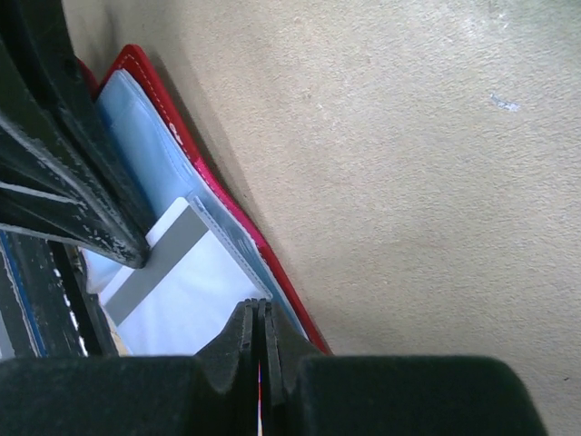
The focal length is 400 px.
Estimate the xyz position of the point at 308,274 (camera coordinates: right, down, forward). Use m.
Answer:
(0.007, 0.022, 0.154)

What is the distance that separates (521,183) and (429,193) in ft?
0.080

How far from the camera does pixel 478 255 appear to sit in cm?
12.1

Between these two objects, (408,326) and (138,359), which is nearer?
(138,359)

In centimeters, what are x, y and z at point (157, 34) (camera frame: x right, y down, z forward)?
(-6.0, -8.3, 17.4)

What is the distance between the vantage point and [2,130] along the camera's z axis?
143mm

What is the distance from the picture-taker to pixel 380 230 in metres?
0.135

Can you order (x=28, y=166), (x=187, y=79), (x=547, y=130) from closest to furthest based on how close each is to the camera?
(x=547, y=130)
(x=28, y=166)
(x=187, y=79)

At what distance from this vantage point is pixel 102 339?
0.828ft

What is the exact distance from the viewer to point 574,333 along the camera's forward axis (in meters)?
0.112

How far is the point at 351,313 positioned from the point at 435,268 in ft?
0.118

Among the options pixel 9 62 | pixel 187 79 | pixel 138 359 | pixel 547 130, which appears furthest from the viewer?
pixel 187 79

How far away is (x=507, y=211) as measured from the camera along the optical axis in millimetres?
115

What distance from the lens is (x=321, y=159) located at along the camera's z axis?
0.142 metres

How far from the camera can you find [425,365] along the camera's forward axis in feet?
0.112

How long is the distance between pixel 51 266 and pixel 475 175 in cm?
26.8

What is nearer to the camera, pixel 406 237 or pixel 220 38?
pixel 406 237

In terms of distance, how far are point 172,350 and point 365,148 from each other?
0.129 m

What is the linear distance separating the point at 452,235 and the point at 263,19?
0.100m

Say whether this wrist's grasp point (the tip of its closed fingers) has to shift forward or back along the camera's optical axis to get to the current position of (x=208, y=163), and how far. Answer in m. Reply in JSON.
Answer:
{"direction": "forward", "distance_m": 0.024}

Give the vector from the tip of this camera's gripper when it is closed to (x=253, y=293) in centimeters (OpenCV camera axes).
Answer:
(-0.3, 0.2, 0.8)

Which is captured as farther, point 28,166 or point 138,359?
point 28,166

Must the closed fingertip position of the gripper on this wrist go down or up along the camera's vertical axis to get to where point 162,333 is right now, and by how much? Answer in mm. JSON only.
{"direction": "down", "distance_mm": 27}

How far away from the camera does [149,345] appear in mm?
191

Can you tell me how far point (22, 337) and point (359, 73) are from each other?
32.7 cm

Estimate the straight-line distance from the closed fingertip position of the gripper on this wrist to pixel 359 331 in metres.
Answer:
0.039

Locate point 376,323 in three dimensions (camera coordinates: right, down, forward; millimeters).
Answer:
(30, 38, 142)
